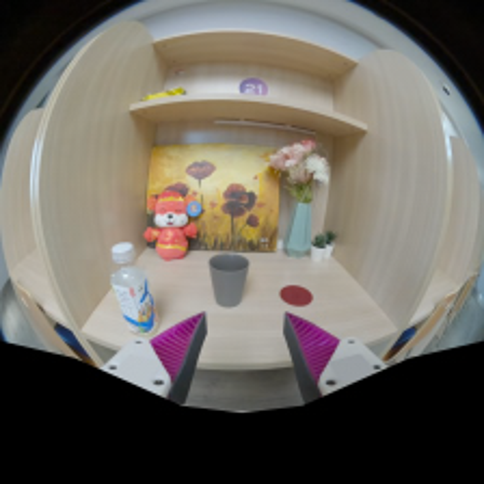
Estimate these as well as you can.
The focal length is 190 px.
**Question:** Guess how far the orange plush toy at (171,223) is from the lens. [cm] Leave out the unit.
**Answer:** 56

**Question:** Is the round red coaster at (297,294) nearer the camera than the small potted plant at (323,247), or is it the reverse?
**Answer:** round red coaster

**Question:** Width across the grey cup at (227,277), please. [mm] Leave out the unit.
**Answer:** 67

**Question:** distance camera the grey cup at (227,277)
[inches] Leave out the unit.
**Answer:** 15

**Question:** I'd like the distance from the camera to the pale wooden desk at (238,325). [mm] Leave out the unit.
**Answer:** 367

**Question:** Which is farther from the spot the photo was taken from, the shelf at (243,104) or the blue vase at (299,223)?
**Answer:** blue vase

